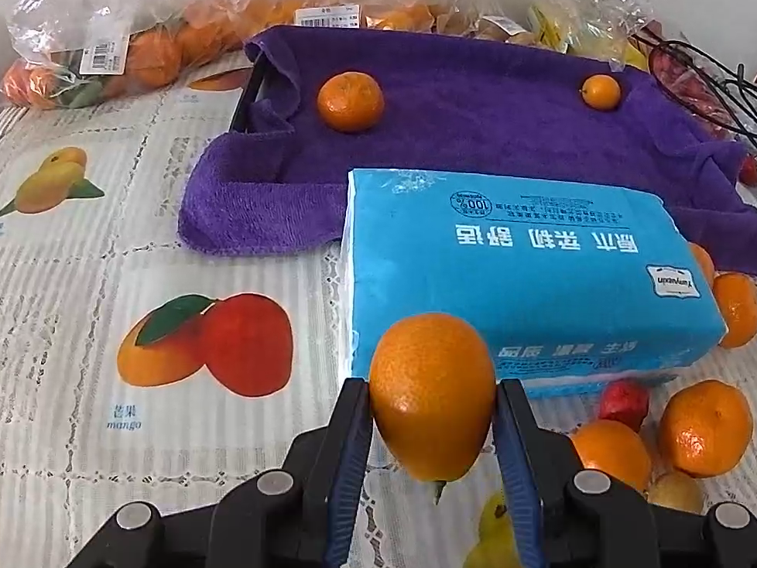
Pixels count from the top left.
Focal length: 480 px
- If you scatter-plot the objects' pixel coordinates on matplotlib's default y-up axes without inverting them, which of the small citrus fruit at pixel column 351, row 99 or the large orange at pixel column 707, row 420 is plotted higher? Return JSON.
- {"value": "the large orange"}
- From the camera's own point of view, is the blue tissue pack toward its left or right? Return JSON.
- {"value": "right"}
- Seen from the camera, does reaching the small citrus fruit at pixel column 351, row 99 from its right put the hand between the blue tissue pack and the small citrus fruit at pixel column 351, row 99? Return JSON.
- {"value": "yes"}
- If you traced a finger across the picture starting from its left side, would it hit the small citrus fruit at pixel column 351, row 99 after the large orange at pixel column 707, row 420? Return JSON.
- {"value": "no"}
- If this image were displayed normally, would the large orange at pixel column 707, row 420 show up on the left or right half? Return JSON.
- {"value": "right"}
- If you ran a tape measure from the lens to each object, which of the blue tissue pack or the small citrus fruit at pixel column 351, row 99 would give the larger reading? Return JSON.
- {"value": "the small citrus fruit"}
